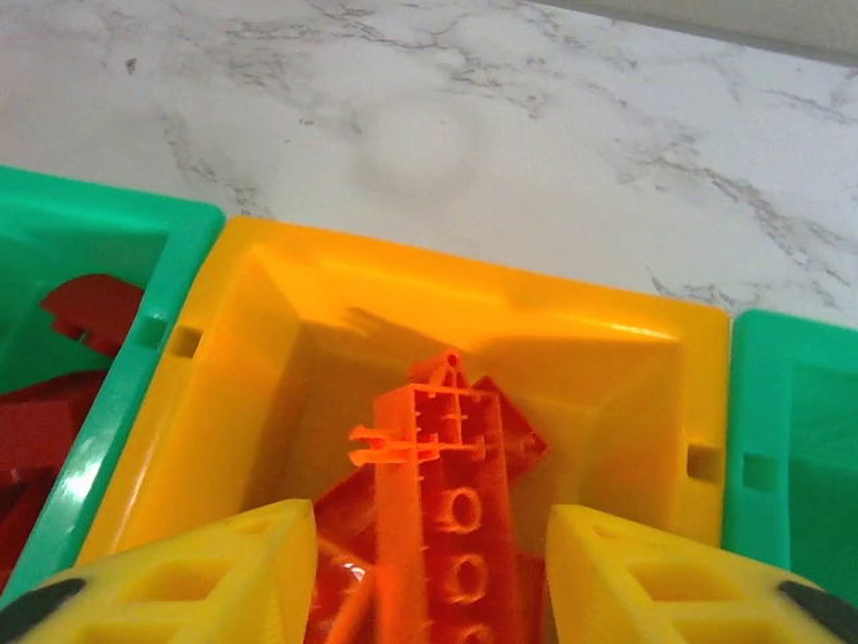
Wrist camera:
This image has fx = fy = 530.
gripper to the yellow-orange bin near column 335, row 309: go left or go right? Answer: Left, no doubt.
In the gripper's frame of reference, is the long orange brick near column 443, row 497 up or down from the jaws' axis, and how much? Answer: Shift 21 millimeters down.
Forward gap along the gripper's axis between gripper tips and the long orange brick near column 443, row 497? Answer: Around 31 millimeters forward.
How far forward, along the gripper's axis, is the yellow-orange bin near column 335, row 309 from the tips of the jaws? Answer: 64 millimeters forward.
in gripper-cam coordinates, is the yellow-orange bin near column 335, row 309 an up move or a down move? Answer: Needs to go up.
